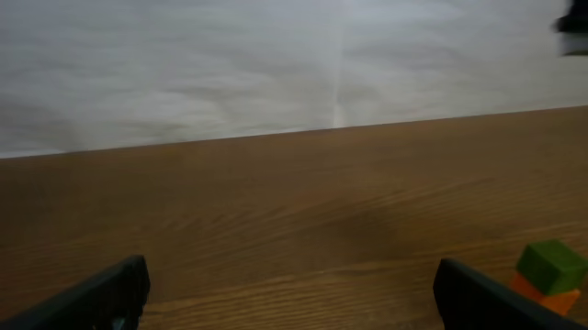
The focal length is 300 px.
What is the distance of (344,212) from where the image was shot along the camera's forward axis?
41.1 cm

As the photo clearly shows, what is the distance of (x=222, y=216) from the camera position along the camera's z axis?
0.404 m

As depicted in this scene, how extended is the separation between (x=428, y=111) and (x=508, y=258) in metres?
0.462

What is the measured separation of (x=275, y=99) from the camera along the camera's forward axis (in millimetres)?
621

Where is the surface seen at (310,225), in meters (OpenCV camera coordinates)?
(0.029, 0.078, 0.387)

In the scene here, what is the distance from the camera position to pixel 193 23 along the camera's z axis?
51.9 centimetres

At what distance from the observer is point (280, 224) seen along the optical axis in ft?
1.277

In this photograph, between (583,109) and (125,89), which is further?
(583,109)

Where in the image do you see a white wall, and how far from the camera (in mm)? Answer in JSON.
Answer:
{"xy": [275, 63], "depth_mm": 585}

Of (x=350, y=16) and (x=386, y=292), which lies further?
(x=350, y=16)

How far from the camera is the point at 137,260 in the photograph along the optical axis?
0.096m

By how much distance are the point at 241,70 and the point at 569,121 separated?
31.21 inches

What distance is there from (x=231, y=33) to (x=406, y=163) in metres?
0.395

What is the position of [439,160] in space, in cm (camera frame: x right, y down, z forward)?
(27.8, -0.9, 54.2)

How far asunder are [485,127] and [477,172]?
0.805 ft

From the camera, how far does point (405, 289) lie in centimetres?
29.8

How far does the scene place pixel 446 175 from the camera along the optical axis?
0.496 m

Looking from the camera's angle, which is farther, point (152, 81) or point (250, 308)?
point (152, 81)
